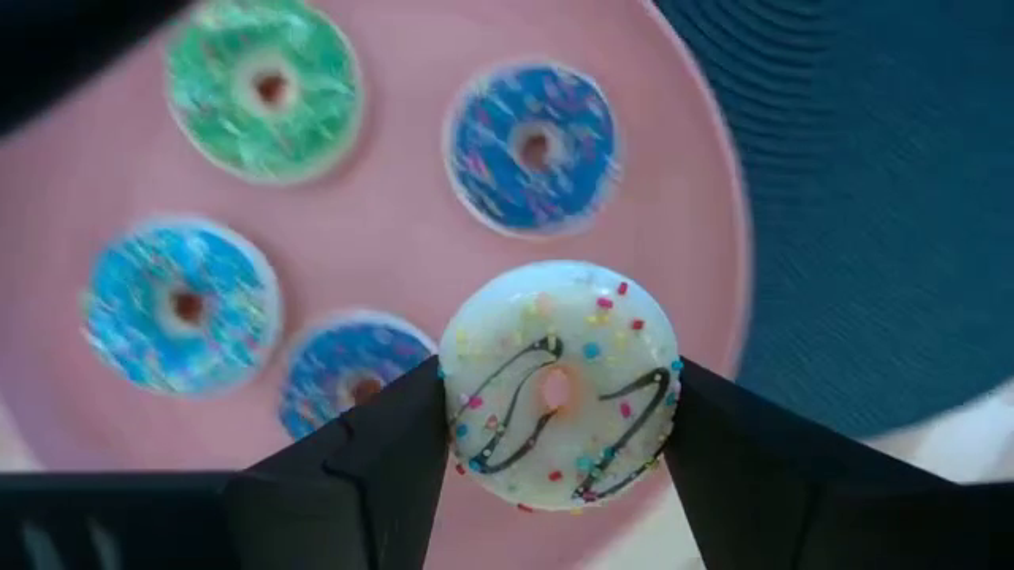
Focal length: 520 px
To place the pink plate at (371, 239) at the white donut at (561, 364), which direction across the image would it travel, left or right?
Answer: Right
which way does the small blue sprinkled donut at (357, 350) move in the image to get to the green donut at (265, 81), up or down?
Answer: Up
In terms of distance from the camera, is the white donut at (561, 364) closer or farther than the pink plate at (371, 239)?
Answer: Closer
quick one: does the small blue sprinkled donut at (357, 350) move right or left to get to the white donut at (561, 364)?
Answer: Right
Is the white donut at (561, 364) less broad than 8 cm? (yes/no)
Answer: Yes
